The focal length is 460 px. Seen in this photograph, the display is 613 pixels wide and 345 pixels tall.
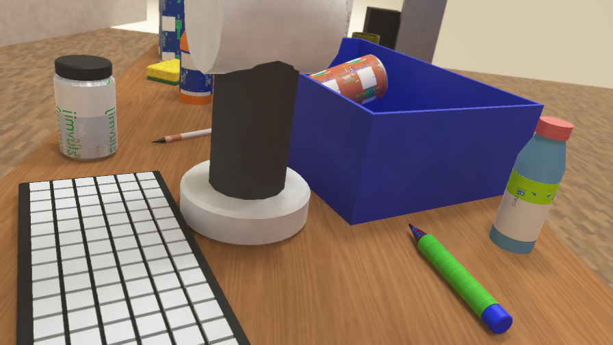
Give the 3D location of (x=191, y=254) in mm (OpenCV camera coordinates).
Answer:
(-91, 65, 369)

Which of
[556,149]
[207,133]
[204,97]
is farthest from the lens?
[204,97]

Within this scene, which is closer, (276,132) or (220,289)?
(220,289)

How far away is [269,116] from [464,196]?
284 millimetres

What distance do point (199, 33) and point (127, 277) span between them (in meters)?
0.20

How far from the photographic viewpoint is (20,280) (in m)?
0.32

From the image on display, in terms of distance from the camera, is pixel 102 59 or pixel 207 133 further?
pixel 207 133

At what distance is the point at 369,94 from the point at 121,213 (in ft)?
1.30

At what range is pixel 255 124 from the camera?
0.39m

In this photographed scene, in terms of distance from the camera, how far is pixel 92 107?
0.50 m

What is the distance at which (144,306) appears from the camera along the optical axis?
311mm

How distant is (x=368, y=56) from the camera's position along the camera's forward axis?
0.68 metres

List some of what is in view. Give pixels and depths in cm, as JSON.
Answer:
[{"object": "pen", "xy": [184, 136], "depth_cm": 61.3}, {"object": "bottle", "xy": [531, 187], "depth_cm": 44.1}, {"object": "marker", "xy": [463, 283], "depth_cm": 38.6}, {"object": "jar", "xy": [85, 107], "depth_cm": 49.3}]

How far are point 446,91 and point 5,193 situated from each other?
1.843 ft

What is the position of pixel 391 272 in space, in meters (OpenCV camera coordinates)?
(0.076, 0.089, 0.411)

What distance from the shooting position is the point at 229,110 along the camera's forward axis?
0.39 meters

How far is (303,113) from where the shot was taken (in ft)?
1.75

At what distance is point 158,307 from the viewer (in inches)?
12.28
